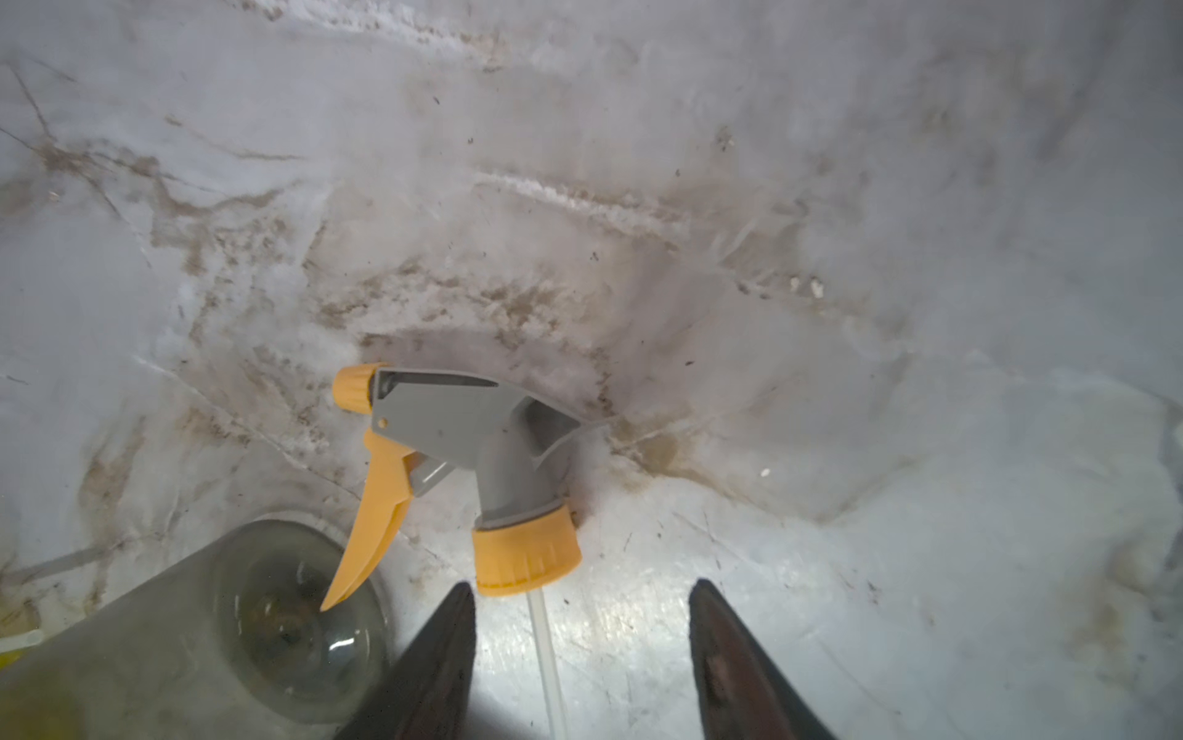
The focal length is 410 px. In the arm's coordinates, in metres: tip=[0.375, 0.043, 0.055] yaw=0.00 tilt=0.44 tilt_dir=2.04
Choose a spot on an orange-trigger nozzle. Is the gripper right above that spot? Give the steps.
Orange-trigger nozzle: pixel (466, 442)
Going straight down, the gripper lands at: (611, 526)
Offset right in the image ~ -0.040 m
Offset up in the image ~ 0.028 m
Image right, in the arm's axes = (cos(yaw), sin(yaw)) = (cos(0.00), sin(0.00)) = (1.000, 0.000)
Image up, in the arm's axes = (-sin(yaw), cos(yaw)) = (0.000, 1.000)
Move = offset right * image right + offset up * image up = -0.040 * (1.000, 0.000) + 0.028 * (0.000, 1.000) = (-0.040, 0.028) m
Target = tip + move = (0.375, 0.043) + (-0.040, 0.028) = (0.335, 0.071) m
Length of the move = sqrt((-0.040)**2 + 0.028**2) = 0.049 m
Lined up (within 0.02 m)? 0.049 >= 0.02, so no
